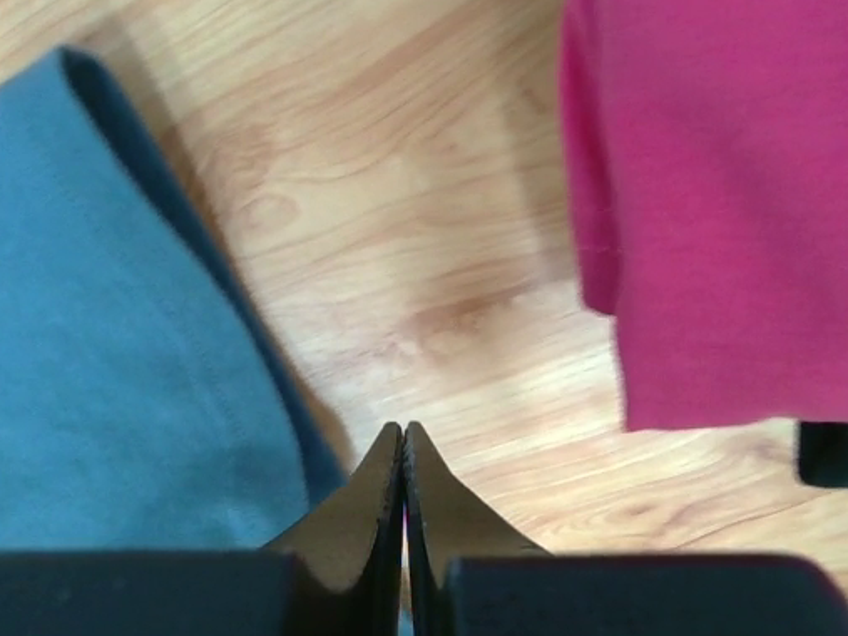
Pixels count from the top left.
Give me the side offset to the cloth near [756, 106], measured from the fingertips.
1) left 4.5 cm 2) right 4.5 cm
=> 2) right 4.5 cm
